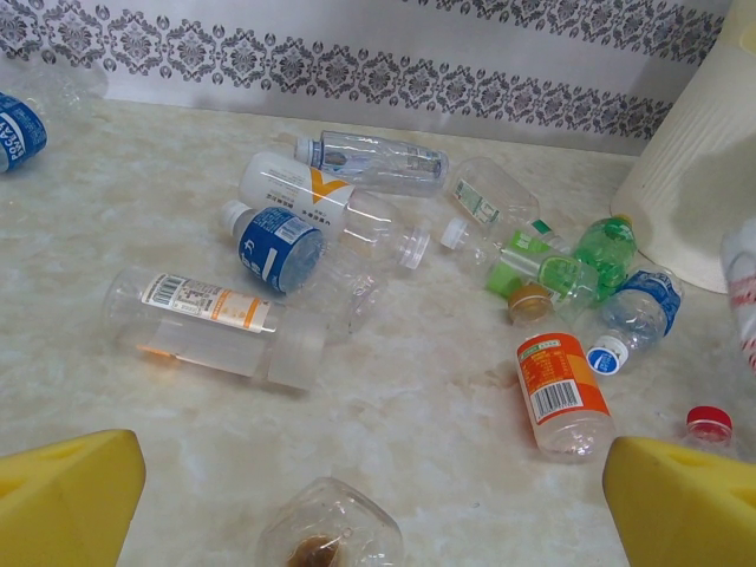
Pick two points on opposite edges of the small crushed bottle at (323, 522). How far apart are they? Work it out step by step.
Actual span ≈ 7.9 cm
Edge pixels: (272, 522), (395, 522)
Span in pixels = 395 - 272 = 123 px
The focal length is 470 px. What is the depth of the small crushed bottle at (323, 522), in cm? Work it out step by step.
Depth = focal length * actual span / span in pixels = 470 * 7.9 / 123 = 30.2 cm
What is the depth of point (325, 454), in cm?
33.1
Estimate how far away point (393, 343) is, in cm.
41.6
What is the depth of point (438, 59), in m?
0.63
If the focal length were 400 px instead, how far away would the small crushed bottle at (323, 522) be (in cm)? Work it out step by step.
Depth = focal length * actual span / span in pixels = 400 * 7.9 / 123 = 25.7 cm
